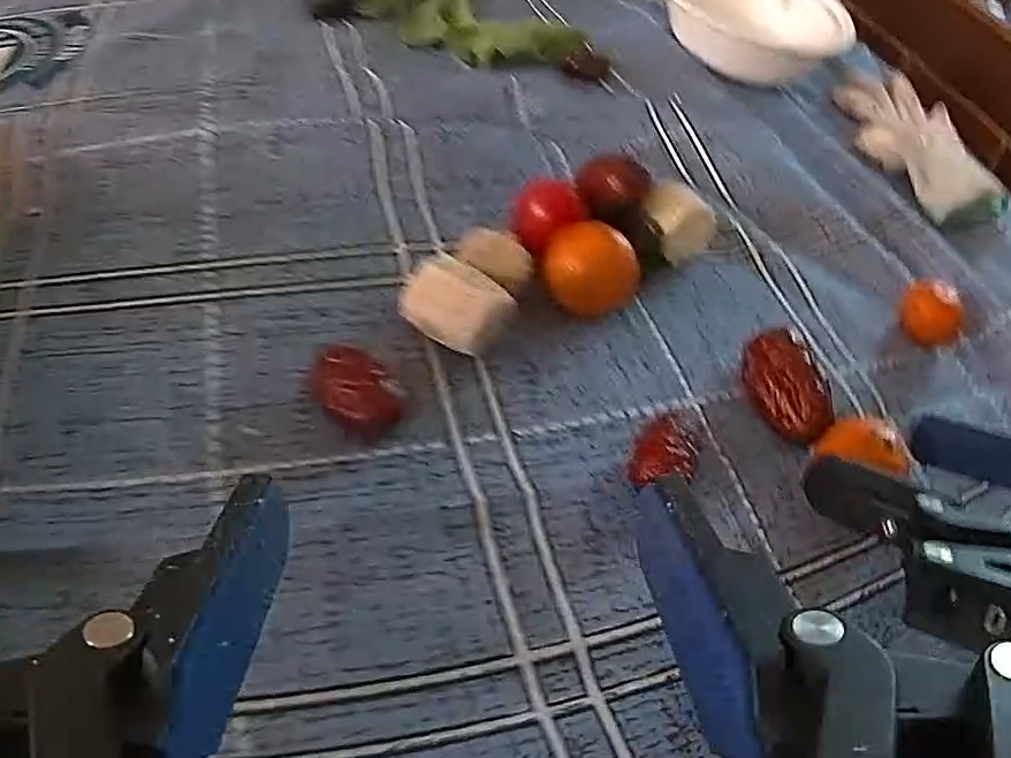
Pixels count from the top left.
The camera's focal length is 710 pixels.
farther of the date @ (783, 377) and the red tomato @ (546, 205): red tomato
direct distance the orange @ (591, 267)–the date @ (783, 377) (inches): 3.0
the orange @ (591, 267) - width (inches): 1.3
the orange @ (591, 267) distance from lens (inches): 9.5
